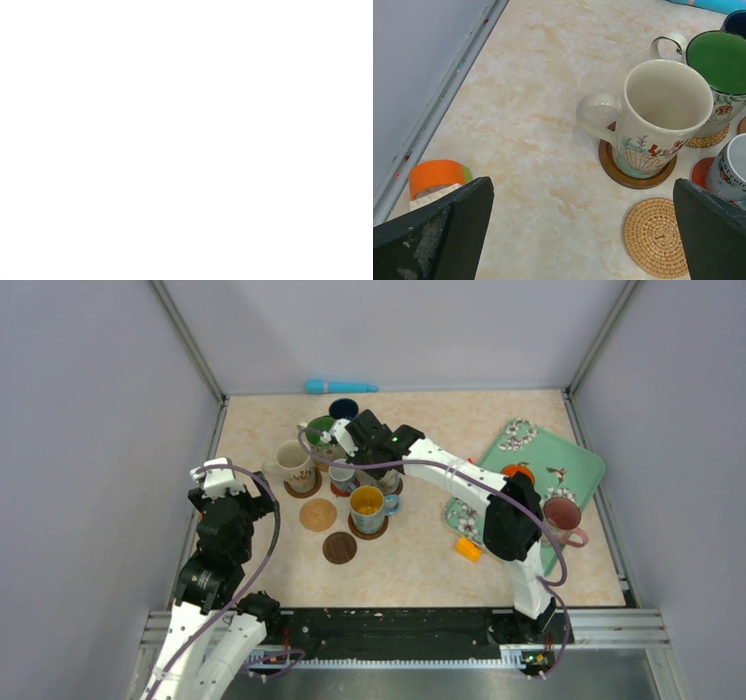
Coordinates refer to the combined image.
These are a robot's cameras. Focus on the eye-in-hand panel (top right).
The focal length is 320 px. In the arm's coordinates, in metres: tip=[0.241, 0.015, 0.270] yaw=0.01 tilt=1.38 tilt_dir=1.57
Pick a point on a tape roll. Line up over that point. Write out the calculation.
Tape roll: pixel (437, 177)
Going straight down, the gripper lands at: (567, 268)
Gap right in the image: about -0.152 m
Gap up in the image: about 0.089 m
Image right, in the arm's axes = (cos(yaw), sin(yaw)) = (cos(0.01), sin(0.01)) = (1.000, 0.010)
Image up, in the arm's axes = (-sin(yaw), cos(yaw)) = (-0.010, 1.000)
Move = gap right * image right + gap up * image up = -0.152 * (1.000, 0.010) + 0.089 * (-0.010, 1.000) = (-0.153, 0.087) m
New position = tip + move = (0.241, 0.015) + (-0.153, 0.087) = (0.088, 0.102) m
Length of the move = sqrt((-0.153)^2 + 0.087^2) = 0.176 m
Lined up before moving (within 0.02 m)? 0.176 >= 0.02, so no
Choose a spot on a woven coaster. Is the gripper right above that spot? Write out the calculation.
Woven coaster: pixel (656, 238)
Going straight down, the gripper lands at: (567, 268)
Gap right in the image: about 0.109 m
Gap up in the image: about 0.037 m
Image right, in the arm's axes = (cos(yaw), sin(yaw)) = (cos(0.01), sin(0.01)) = (1.000, 0.010)
Image up, in the arm's axes = (-sin(yaw), cos(yaw)) = (-0.010, 1.000)
Move = gap right * image right + gap up * image up = 0.109 * (1.000, 0.010) + 0.037 * (-0.010, 1.000) = (0.109, 0.038) m
New position = tip + move = (0.241, 0.015) + (0.109, 0.038) = (0.350, 0.053) m
Length of the move = sqrt(0.109^2 + 0.038^2) = 0.115 m
Lined up (within 0.02 m)? 0.115 >= 0.02, so no
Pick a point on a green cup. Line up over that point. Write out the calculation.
Green cup: pixel (727, 69)
Going straight down, the gripper lands at: (567, 268)
Gap right in the image: about 0.205 m
Gap up in the image: about 0.239 m
Image right, in the arm's axes = (cos(yaw), sin(yaw)) = (cos(0.01), sin(0.01)) = (1.000, 0.010)
Image up, in the arm's axes = (-sin(yaw), cos(yaw)) = (-0.010, 1.000)
Move = gap right * image right + gap up * image up = 0.205 * (1.000, 0.010) + 0.239 * (-0.010, 1.000) = (0.203, 0.241) m
New position = tip + move = (0.241, 0.015) + (0.203, 0.241) = (0.444, 0.256) m
Length of the move = sqrt(0.203^2 + 0.241^2) = 0.315 m
Lined up before moving (within 0.02 m)? 0.315 >= 0.02, so no
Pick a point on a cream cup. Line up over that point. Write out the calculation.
Cream cup: pixel (664, 113)
Going straight down, the gripper lands at: (567, 268)
Gap right in the image: about 0.113 m
Gap up in the image: about 0.168 m
Image right, in the arm's axes = (cos(yaw), sin(yaw)) = (cos(0.01), sin(0.01)) = (1.000, 0.010)
Image up, in the arm's axes = (-sin(yaw), cos(yaw)) = (-0.010, 1.000)
Move = gap right * image right + gap up * image up = 0.113 * (1.000, 0.010) + 0.168 * (-0.010, 1.000) = (0.111, 0.169) m
New position = tip + move = (0.241, 0.015) + (0.111, 0.169) = (0.352, 0.184) m
Length of the move = sqrt(0.111^2 + 0.169^2) = 0.202 m
Lined up before moving (within 0.02 m)? 0.202 >= 0.02, so no
